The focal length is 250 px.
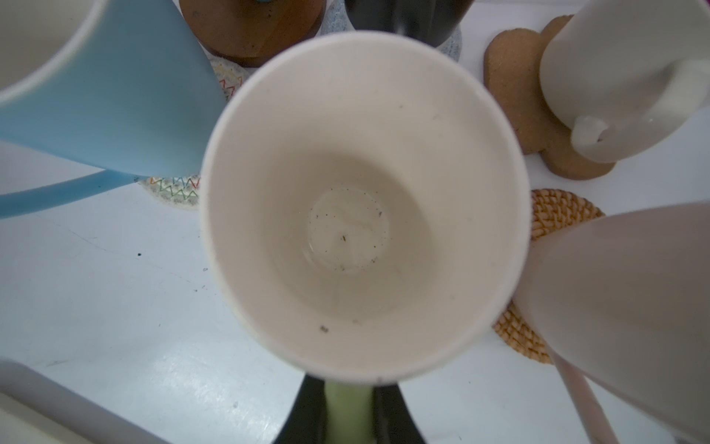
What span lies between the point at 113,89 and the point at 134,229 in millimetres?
126

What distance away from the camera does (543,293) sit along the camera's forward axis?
5.16 inches

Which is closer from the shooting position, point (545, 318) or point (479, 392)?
point (545, 318)

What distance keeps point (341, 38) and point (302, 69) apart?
1.3 centimetres

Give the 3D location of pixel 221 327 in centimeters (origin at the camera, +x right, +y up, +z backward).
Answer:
(-8.2, -7.0, -16.3)

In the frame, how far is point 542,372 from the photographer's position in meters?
0.163

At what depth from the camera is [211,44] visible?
17.9cm

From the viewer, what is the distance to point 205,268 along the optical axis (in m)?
0.168

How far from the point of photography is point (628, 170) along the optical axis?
18.1cm

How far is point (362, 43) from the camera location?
65 mm

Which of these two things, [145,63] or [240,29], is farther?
[240,29]

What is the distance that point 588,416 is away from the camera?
113 millimetres

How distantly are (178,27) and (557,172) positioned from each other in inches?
9.25

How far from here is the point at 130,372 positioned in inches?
6.26

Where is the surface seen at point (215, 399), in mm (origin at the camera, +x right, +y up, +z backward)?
(-83, -111, -158)

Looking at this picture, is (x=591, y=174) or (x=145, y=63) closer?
(x=145, y=63)

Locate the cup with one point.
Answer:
(361, 204)

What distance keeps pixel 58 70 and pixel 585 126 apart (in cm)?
24.4
